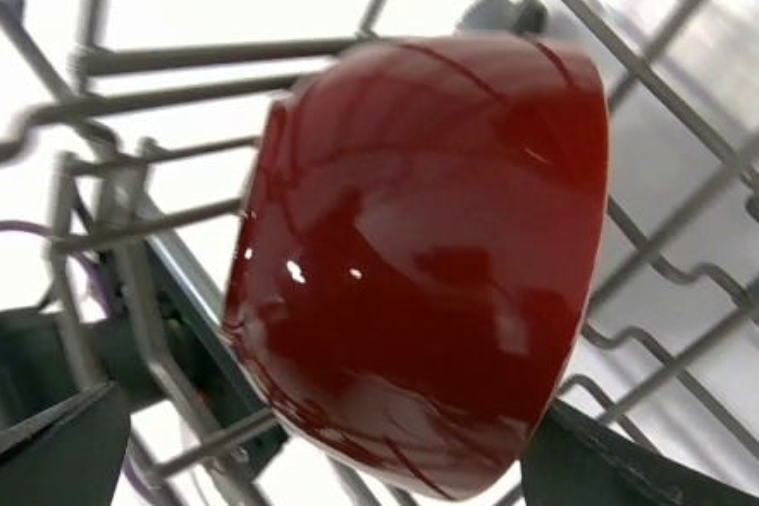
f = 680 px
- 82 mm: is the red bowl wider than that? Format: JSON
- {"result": false}
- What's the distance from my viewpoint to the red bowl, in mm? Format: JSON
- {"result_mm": 103}
